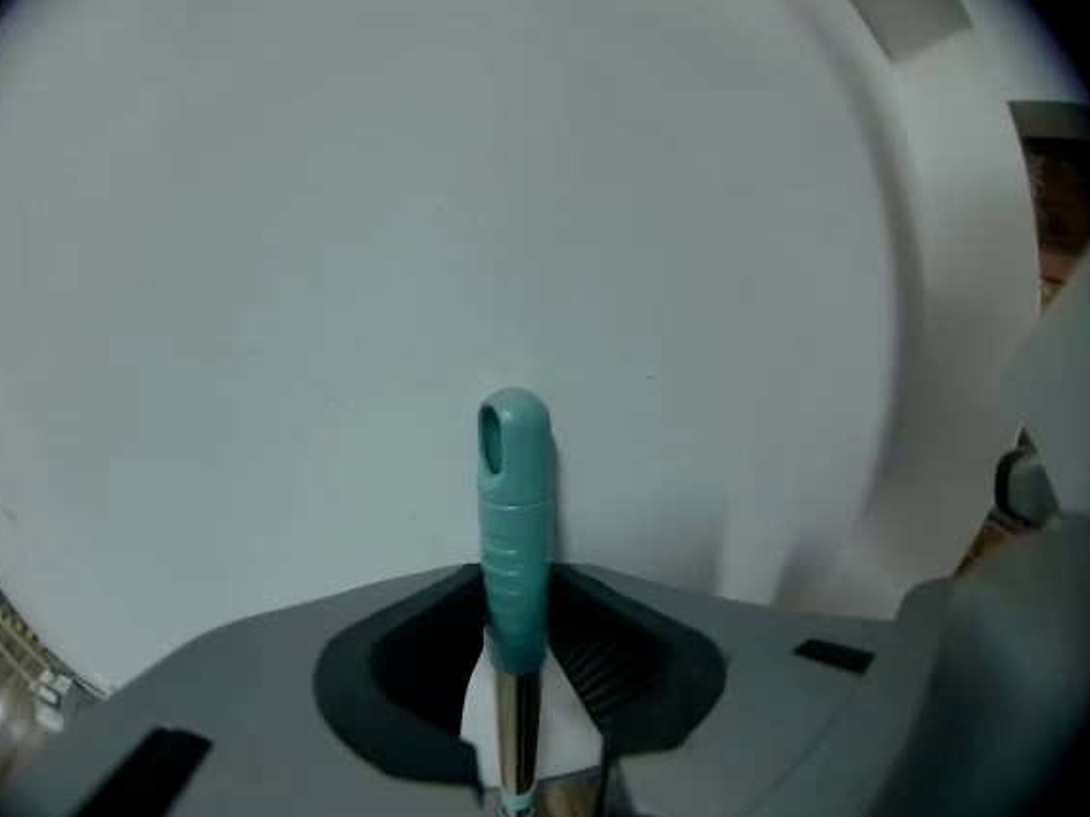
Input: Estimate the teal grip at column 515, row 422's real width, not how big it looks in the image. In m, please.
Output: 0.022 metres.
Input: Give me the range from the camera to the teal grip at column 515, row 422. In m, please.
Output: 0.082 metres.
